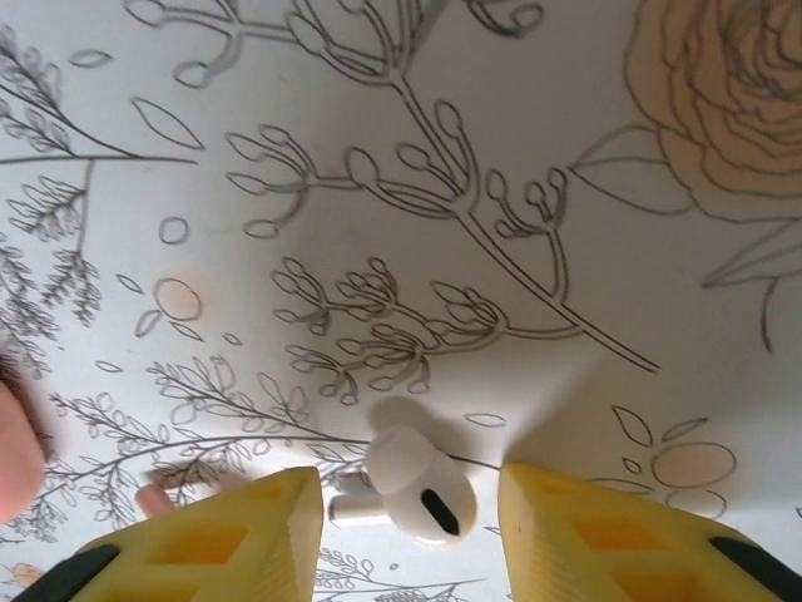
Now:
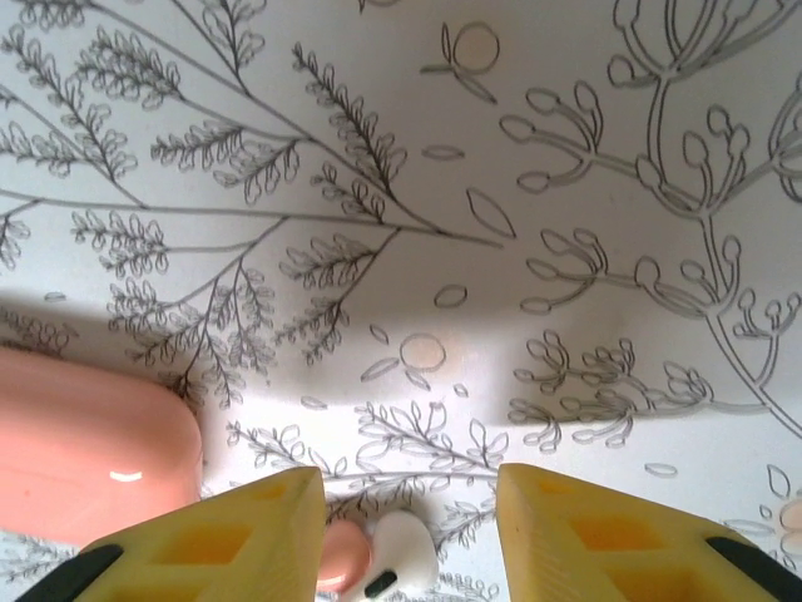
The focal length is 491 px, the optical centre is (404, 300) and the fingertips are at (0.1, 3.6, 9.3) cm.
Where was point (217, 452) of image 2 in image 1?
[53, 426]
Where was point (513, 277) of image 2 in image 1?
[222, 198]
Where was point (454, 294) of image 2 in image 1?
[175, 227]
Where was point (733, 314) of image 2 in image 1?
[487, 207]
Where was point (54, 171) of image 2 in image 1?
out of view
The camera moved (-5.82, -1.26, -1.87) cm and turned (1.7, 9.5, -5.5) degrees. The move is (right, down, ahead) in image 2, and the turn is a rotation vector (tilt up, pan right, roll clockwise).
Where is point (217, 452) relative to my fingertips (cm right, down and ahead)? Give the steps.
Match in image 1: (53, 426)
Lens distortion: small
With the camera's turn undone = (53, 426) rotated by (-1.7, -9.5, 5.5) degrees = (-105, 418)
Shift in x = -105 − 217 = -322 px
Pixels from centre = -105 − 404 = -509 px
Depth = (focal length × move right − pixels from centre × move ahead) ÷ shift = (491 × (-5.82) − (-509) × (-1.87)) ÷ (-322) = (-2857.62 − 951.83) ÷ (-322) = -3809.45 ÷ (-322) = 11.8 cm
Right of the camera = (x − centre x) × depth ÷ focal length = (217 − 404) × 11.8 ÷ 491 = -4.5 cm
Down from the camera = (y − centre y) × depth ÷ focal length = (452 − 300) × 11.8 ÷ 491 = 3.7 cm
From the fingertips = (right, down, depth) − fingertips = (-4.5, 3.7, 11.8) − (0.1, 3.6, 9.3) = (-4.6, 0.1, 2.5) cm
Between the fingers? no
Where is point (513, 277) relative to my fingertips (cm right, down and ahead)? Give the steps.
Match in image 1: (222, 198)
Lens distortion: small
With the camera's turn undone = (222, 198) rotated by (-1.7, -9.5, 5.5) degrees = (135, 183)
Shift in x = 135 − 513 = -378 px
Pixels from centre = 135 − 404 = -269 px
Depth = (focal length × move right − pixels from centre × move ahead) ÷ shift = (491 × (-5.82) − (-269) × (-1.87)) ÷ (-378) = (-2857.62 − 503.03) ÷ (-378) = -3360.65 ÷ (-378) = 8.9 cm
Right of the camera = (x − centre x) × depth ÷ focal length = (513 − 404) × 8.9 ÷ 491 = 2.0 cm
Down from the camera = (y − centre y) × depth ÷ focal length = (277 − 300) × 8.9 ÷ 491 = -0.4 cm
From the fingertips = (right, down, depth) − fingertips = (2.0, -0.4, 8.9) − (0.1, 3.6, 9.3) = (1.9, -4.0, -0.4) cm
Between the fingers? no
